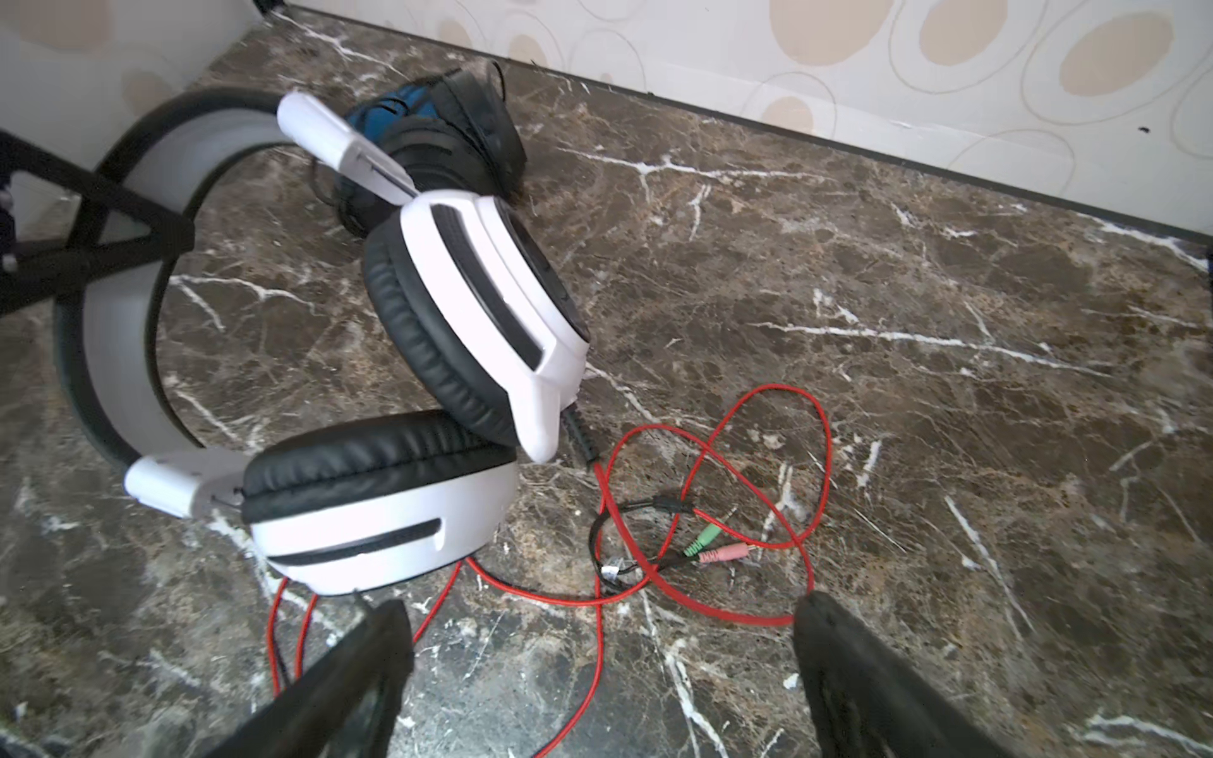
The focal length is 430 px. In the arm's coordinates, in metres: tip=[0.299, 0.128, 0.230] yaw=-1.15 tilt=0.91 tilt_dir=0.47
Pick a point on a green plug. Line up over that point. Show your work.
Green plug: at (700, 540)
Spot straight below the gripper: (620, 596)
Error right in the image ≈ 0.058 m
Error up in the image ≈ 0.033 m
Image right, in the arm's axes = (cos(yaw), sin(yaw)) = (cos(-1.15), sin(-1.15)) = (0.408, -0.913)
Image up, in the arm's axes = (-sin(yaw), cos(yaw)) = (0.913, 0.408)
Move = error right × image right + error up × image up = 0.058 × (0.408, -0.913) + 0.033 × (0.913, 0.408) = (0.054, -0.039) m
Target = tip + move = (0.299, 0.128) + (0.054, -0.039) = (0.353, 0.089) m
Length of the move = √(0.054² + (-0.039)²) = 0.067 m
Lined up before moving (within 0.02 m)? 0.067 ≥ 0.02, so no
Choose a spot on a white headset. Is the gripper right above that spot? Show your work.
White headset: at (472, 282)
Spot straight below the gripper: (620, 596)
Error right in the image ≈ -0.043 m
Error up in the image ≈ 0.092 m
Image right, in the arm's axes = (cos(yaw), sin(yaw)) = (cos(-1.15), sin(-1.15)) = (0.408, -0.913)
Image up, in the arm's axes = (-sin(yaw), cos(yaw)) = (0.913, 0.408)
Move = error right × image right + error up × image up = -0.043 × (0.408, -0.913) + 0.092 × (0.913, 0.408) = (0.066, 0.077) m
Target = tip + move = (0.299, 0.128) + (0.066, 0.077) = (0.365, 0.205) m
Length of the move = √(0.066² + 0.077²) = 0.101 m
Lined up (within 0.02 m)? 0.101 ≥ 0.02, so no
